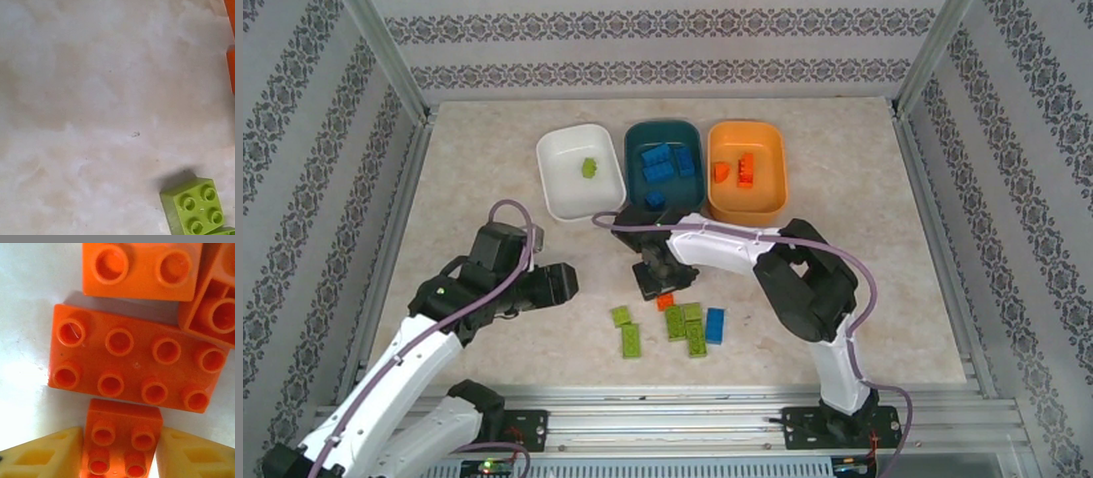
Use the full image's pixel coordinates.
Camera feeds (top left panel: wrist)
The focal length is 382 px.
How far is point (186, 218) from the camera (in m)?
0.239
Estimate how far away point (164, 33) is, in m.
0.261
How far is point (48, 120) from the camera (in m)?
0.227
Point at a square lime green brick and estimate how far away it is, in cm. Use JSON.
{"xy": [192, 210], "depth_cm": 23.7}
